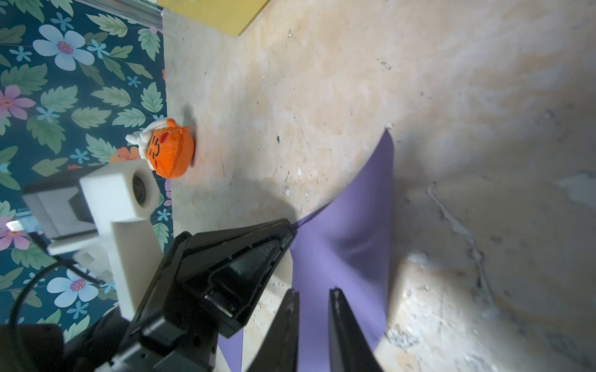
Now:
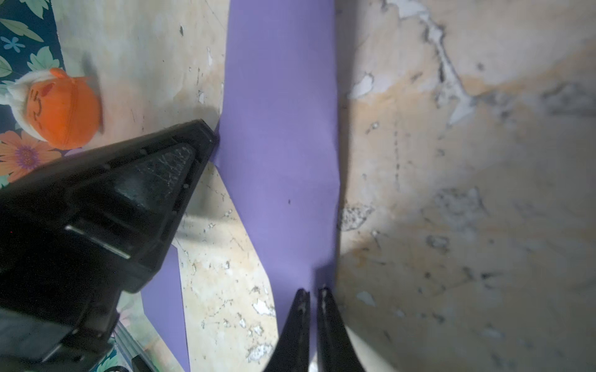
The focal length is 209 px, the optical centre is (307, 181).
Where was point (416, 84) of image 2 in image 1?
[460, 278]
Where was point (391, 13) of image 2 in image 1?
[447, 225]
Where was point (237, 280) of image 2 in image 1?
hidden
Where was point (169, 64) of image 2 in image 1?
[263, 154]
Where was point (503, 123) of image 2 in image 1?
[520, 336]
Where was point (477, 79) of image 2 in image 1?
[504, 300]
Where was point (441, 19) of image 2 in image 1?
[482, 248]
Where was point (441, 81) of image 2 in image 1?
[479, 286]
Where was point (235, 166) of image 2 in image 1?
[309, 255]
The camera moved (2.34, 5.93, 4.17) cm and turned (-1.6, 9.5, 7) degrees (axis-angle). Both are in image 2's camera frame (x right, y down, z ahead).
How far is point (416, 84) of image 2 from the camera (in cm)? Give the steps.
In image 1: (460, 278)
Lens distortion: small, but non-square pixels can throw off triangulation
Depth by eye ≈ 6.5 cm
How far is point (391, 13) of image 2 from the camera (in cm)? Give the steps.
In image 1: (447, 225)
Lens distortion: small, but non-square pixels can throw off triangulation
Depth by eye ≈ 6.7 cm
